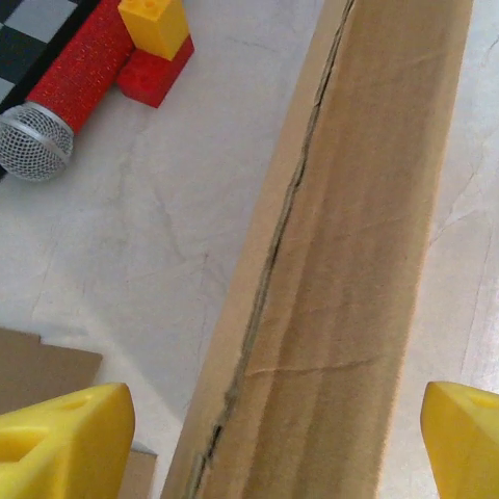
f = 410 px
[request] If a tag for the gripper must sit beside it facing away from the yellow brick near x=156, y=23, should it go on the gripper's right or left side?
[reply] Right.
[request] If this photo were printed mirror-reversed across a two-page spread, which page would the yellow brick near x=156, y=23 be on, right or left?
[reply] Right.
